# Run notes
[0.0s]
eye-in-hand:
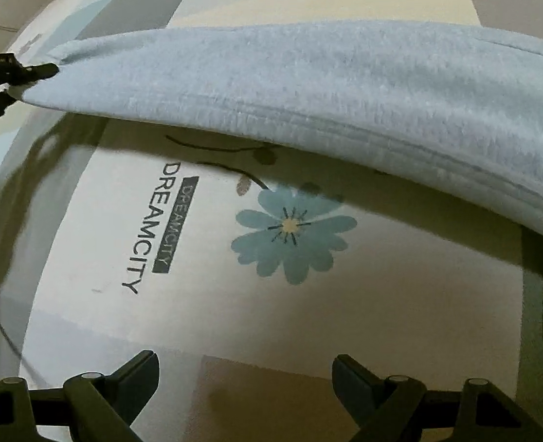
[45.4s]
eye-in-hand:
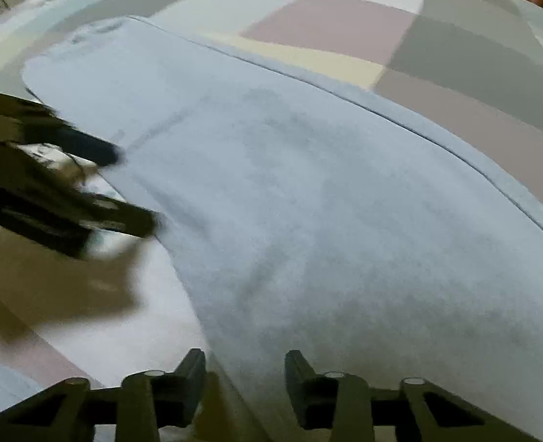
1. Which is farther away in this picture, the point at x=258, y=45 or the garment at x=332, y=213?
The point at x=258, y=45.
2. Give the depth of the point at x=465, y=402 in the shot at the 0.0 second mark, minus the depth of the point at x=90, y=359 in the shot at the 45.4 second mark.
-0.097 metres.
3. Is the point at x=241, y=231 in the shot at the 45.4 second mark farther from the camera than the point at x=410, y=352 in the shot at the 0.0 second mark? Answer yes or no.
Yes.
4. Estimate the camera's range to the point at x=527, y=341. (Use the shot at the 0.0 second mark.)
0.140 metres.
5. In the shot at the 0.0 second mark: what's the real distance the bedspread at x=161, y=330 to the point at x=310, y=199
0.119 metres.
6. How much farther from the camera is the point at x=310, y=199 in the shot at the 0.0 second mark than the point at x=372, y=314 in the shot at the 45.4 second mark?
0.046 metres.
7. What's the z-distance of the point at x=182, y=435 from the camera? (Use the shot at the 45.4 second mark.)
0.144 metres.
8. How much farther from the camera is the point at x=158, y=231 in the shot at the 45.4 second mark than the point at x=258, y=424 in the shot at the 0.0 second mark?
0.053 metres.
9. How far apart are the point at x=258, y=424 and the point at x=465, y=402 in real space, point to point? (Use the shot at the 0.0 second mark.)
0.123 metres.
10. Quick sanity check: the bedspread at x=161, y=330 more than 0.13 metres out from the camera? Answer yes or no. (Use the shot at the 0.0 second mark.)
Yes.
